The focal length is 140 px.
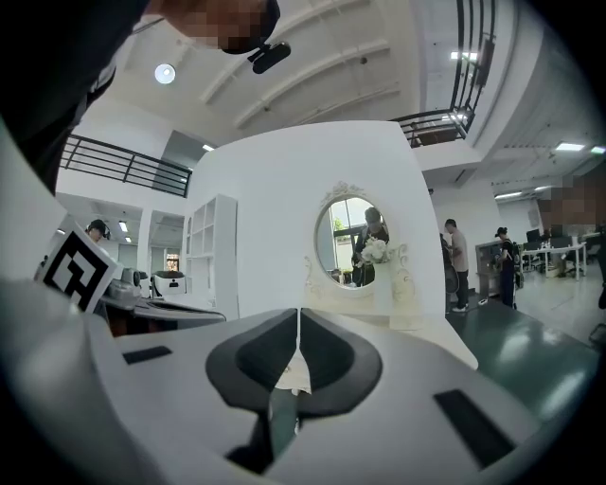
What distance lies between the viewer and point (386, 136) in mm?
734

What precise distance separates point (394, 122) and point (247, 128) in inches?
205.66

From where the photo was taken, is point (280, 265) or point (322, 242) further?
point (280, 265)

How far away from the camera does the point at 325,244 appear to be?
908 mm

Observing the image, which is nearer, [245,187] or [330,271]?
[330,271]

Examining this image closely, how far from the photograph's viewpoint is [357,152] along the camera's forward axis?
2.716 feet

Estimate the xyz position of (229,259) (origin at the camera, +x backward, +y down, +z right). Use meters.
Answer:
(-1.344, 0.190, -0.724)

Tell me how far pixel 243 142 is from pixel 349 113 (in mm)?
3895

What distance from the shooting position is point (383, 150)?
0.739 m

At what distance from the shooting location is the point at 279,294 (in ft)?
3.409

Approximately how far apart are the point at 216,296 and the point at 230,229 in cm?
67.5

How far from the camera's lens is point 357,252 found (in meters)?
0.796

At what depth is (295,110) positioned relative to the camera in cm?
366.1

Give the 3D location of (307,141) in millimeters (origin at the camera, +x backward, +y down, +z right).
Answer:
(-1064, -833, 49)

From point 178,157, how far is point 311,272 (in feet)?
17.445

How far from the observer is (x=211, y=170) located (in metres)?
2.137

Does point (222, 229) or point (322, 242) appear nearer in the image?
point (322, 242)

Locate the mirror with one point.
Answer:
(352,242)
